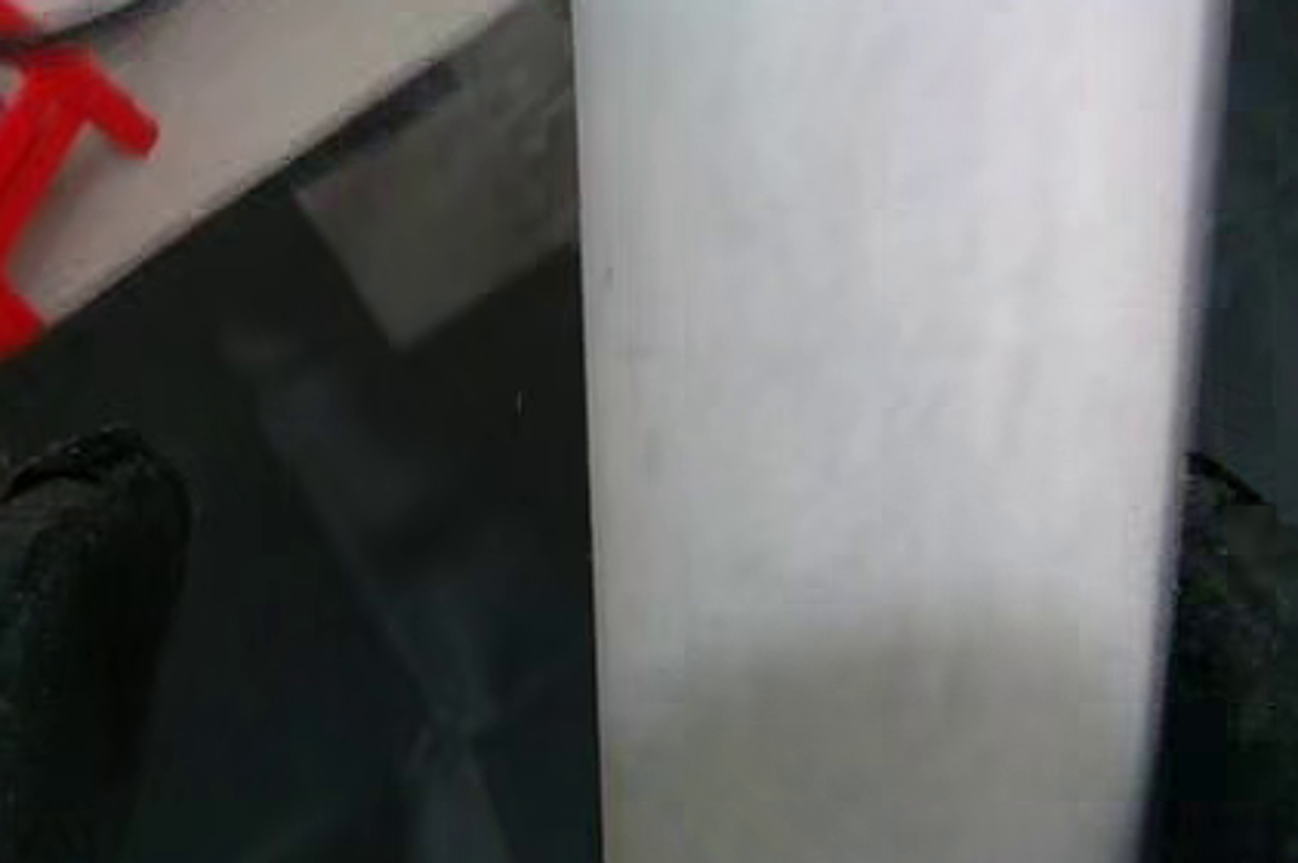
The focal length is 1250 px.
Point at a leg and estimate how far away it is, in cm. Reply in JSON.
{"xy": [889, 392], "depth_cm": 6.2}
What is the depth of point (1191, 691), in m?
0.075
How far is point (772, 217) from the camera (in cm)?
6.2
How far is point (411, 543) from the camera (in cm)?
26.8
